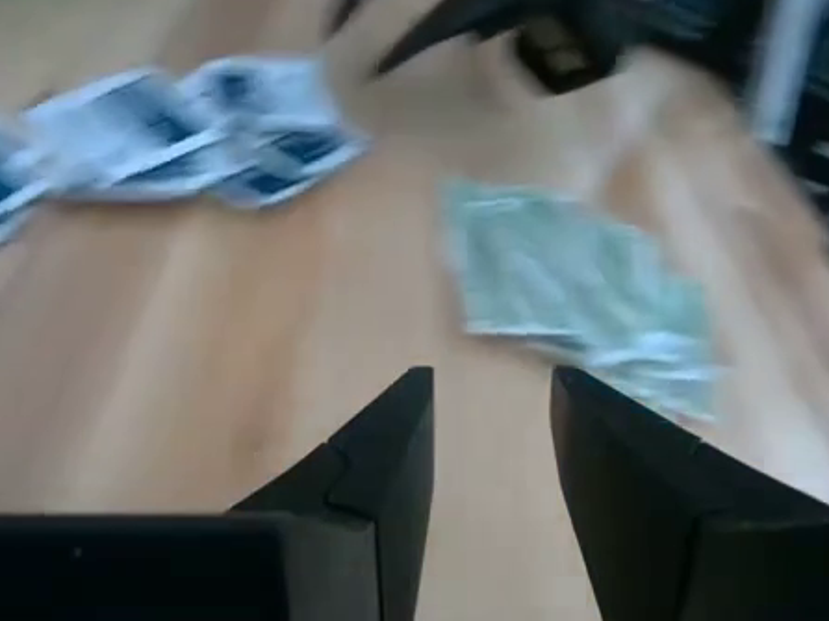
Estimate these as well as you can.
Operator: is it lined up with the green strips at (579,297) within 3 cm or not
Robot: No.
Operator: How far in front of the tool tip does the green strips at (579,297) sit along the gripper's axis, ignoring sideways offset? In cm, please. Number only.
Robot: 11
